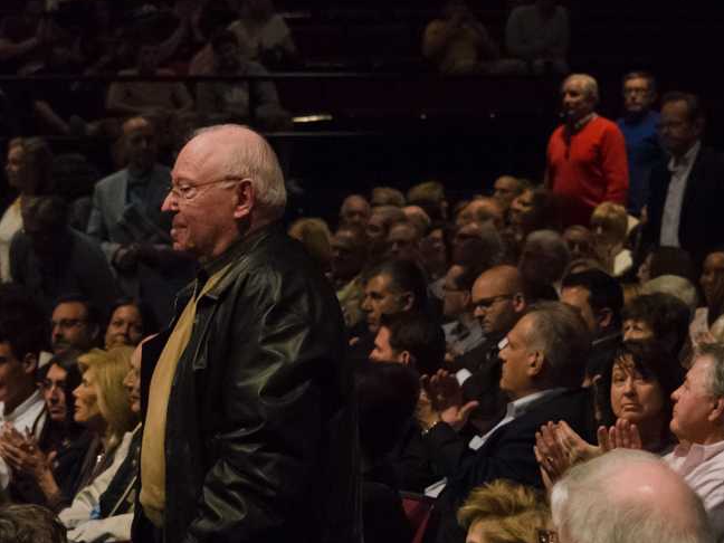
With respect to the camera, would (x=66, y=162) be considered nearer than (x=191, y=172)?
No

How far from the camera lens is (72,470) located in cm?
719

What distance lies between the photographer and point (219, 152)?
4.42m

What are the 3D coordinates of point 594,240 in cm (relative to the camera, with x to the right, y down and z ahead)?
(97, -13, 952)

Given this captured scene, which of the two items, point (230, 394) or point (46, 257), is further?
point (46, 257)

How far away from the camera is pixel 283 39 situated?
13.7 metres

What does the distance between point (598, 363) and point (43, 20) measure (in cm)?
731

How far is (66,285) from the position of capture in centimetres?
951

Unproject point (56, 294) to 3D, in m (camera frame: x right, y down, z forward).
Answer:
(-1.25, 0.10, 9.48)

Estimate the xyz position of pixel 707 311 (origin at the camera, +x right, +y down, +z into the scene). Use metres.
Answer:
(1.29, 0.15, 8.45)

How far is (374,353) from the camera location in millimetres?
7623

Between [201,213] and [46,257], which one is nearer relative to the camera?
[201,213]

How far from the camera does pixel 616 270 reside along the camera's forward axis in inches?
371

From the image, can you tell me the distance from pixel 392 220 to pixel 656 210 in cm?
114

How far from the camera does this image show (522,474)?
5978mm

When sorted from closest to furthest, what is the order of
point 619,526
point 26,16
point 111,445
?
point 619,526, point 111,445, point 26,16

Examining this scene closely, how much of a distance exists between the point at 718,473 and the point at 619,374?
0.65 meters

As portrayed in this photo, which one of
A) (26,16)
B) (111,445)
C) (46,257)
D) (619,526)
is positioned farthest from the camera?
(26,16)

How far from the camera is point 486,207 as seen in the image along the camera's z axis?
984 centimetres

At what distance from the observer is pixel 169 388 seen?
436cm

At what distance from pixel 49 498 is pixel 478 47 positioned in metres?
8.06

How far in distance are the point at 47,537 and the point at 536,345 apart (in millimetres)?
2549

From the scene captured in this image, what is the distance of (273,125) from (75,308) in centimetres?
447
